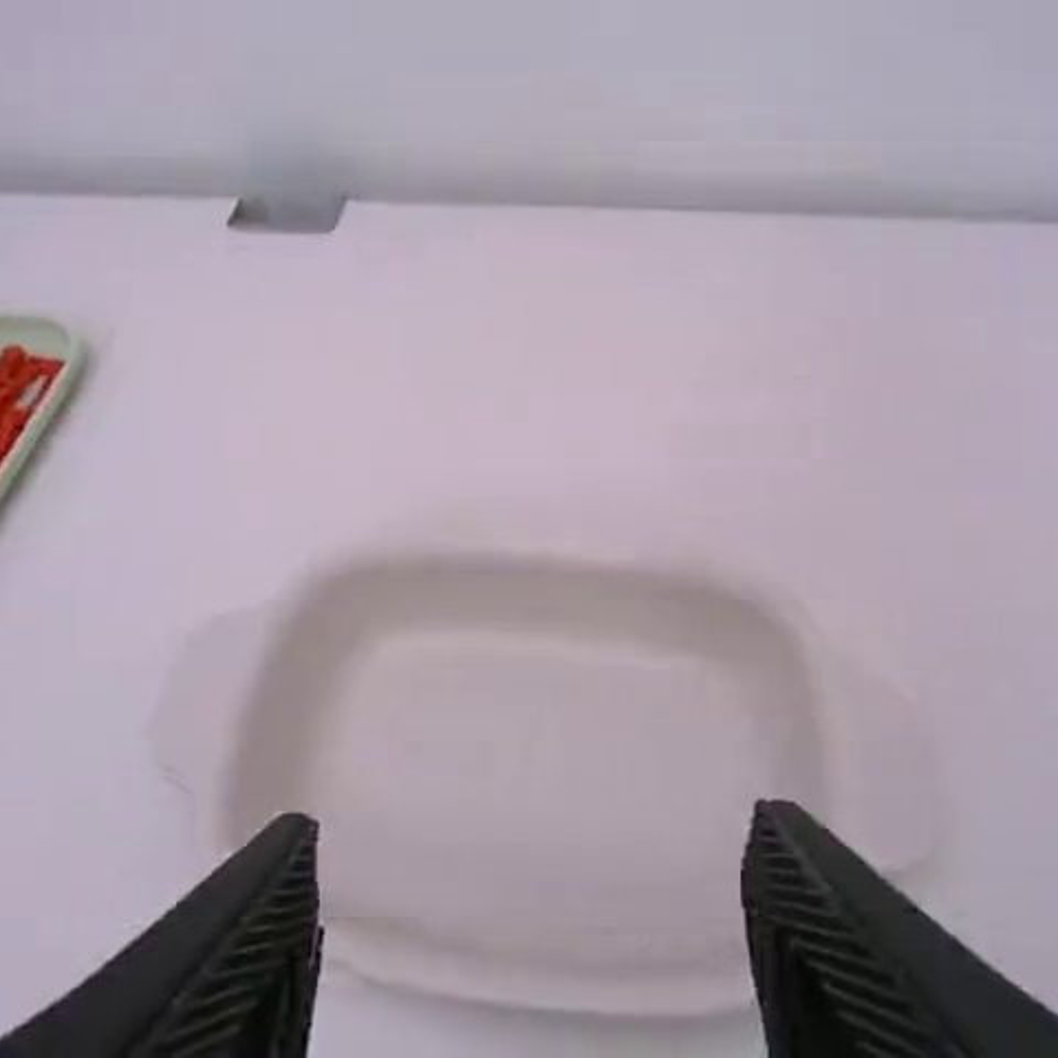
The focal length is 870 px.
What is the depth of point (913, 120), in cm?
44.8
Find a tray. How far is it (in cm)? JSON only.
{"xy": [40, 336], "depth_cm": 43.9}
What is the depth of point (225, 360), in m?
0.431
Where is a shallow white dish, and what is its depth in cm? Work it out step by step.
Position in the image: (532, 748)
Opposite edges: (156, 738), (936, 826)
Apparent span = sqrt((936 - 156)^2 + (826 - 738)^2) = 785 px
Actual span ≈ 25.1 cm
Distance from the camera = focal length * actual span / apparent span = 870 * 25.1 / 785 = 27.8 cm
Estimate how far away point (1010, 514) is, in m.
0.355
